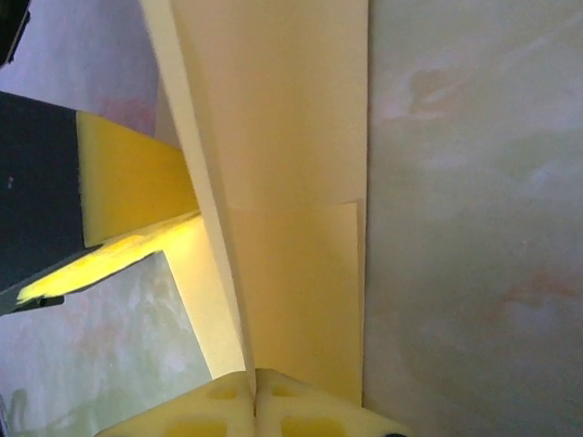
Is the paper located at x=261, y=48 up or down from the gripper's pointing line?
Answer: up
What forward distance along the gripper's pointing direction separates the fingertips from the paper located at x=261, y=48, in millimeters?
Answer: 59
